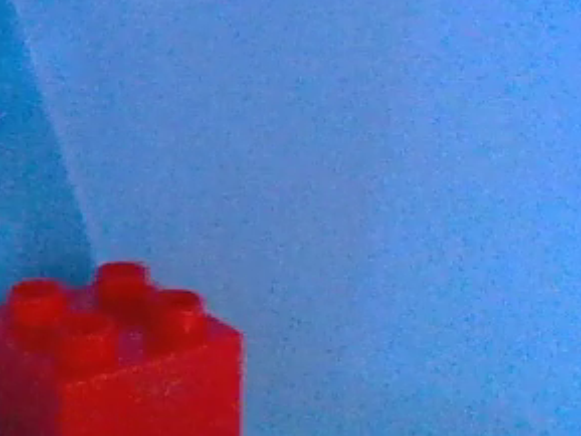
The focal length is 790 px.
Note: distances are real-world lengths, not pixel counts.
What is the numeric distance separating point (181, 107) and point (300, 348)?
0.042m

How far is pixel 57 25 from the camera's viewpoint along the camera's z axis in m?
0.125

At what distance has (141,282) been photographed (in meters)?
0.117

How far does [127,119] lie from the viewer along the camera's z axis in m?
0.126

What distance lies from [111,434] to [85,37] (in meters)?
0.062

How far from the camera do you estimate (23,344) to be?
4.18 inches

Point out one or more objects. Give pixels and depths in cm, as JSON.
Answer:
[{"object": "red cube", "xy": [111, 424], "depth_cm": 10.3}]

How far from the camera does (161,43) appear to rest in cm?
11.6

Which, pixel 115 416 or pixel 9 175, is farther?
pixel 9 175

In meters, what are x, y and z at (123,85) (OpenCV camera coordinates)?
(-0.027, -0.021, 0.124)

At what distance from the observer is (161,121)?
0.123 m

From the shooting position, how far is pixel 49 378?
0.327 feet

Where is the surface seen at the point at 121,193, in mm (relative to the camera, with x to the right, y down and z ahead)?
(-29, -4, 134)

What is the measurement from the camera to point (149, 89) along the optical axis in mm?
121
